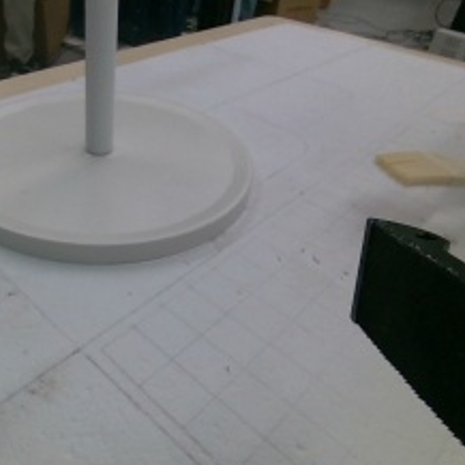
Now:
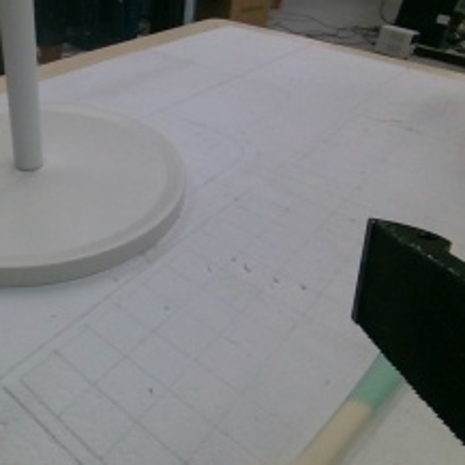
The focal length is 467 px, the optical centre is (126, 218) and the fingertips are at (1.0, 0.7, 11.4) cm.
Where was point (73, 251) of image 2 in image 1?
[147, 234]
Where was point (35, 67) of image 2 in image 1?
[114, 54]
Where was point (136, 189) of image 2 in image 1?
[204, 178]
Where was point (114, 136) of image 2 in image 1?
[180, 126]
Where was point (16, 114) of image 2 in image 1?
[91, 99]
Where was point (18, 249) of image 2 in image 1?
[93, 229]
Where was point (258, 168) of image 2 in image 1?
[322, 164]
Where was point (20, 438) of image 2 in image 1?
[105, 403]
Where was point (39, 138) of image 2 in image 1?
[111, 124]
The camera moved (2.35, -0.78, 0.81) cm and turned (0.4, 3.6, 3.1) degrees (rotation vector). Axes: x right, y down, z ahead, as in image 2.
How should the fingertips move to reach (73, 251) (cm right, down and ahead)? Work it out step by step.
Same point in image 1: (147, 234)
Lens distortion: small
Corrected for the turn = (147, 234) rotated by (-0.4, -3.6, -3.1) degrees = (119, 237)
Parallax in x = 119 - 73 = 46 px
Pixels from centre = 119 - 126 = -7 px
Depth = (focal length · move right - pixels from centre · move ahead) / parallax = (467 · 2.35 - (-7) · 0.81) / 46 = (1097.45 - (-5.67)) / 46 = 1103.12 / 46 = 24.0 cm
Right of the camera = (x - centre x) · depth / focal length = (73 - 126) · 24.0 / 467 = -2.7 cm
Down from the camera = (y - centre y) · depth / focal length = (251 - 218) · 24.0 / 467 = 1.7 cm
Offset = (right, down, depth) - fingertips = (-2.7, 1.7, 24.0) - (1.0, 0.7, 11.4) = (-3.7, 1.0, 12.6) cm
Between the fingers? no
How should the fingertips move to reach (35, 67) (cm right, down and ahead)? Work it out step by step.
Same point in image 1: (114, 54)
Lens distortion: small
Corrected for the turn = (114, 54) rotated by (-0.4, -3.6, -3.1) degrees = (76, 59)
Parallax in x = 76 - 35 = 41 px
Pixels from centre = 76 - 126 = -50 px
Depth = (focal length · move right - pixels from centre · move ahead) / parallax = (467 · 2.35 - (-50) · 0.81) / 41 = (1097.45 - (-40.5)) / 41 = 1137.95 / 41 = 27.8 cm
Right of the camera = (x - centre x) · depth / focal length = (35 - 126) · 27.8 / 467 = -5.4 cm
Down from the camera = (y - centre y) · depth / focal length = (67 - 218) · 27.8 / 467 = -9.0 cm
Offset = (right, down, depth) - fingertips = (-5.4, -9.0, 27.8) - (1.0, 0.7, 11.4) = (-6.4, -9.7, 16.4) cm
Between the fingers? no
